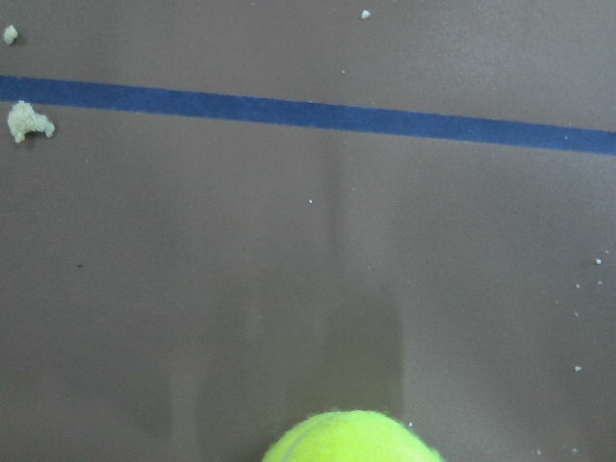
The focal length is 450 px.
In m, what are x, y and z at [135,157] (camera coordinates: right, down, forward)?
(-0.067, -0.029, 0.173)

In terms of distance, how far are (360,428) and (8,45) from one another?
0.191 meters

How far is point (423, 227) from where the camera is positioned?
0.180 meters

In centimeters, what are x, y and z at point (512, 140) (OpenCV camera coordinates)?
(8.4, -3.8, 18.3)

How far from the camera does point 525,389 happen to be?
181 mm

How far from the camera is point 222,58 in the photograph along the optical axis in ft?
0.575

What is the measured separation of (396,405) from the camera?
177 mm

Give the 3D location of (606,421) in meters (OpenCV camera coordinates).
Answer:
(0.124, 0.078, 0.184)

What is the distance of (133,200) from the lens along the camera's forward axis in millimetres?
172

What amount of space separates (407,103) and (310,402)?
125 mm

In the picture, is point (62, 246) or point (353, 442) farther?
point (62, 246)

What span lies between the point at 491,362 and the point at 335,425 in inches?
2.93

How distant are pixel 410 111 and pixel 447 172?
0.095 ft

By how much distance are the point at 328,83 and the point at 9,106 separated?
0.403 feet

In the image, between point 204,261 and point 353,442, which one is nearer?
point 353,442

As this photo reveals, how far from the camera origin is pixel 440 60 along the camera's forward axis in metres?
0.181

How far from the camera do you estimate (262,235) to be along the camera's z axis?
0.175 m

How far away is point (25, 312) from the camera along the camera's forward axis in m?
0.169

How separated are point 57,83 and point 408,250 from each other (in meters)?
0.151

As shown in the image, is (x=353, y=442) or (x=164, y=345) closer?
(x=353, y=442)

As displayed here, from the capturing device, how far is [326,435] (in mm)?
143
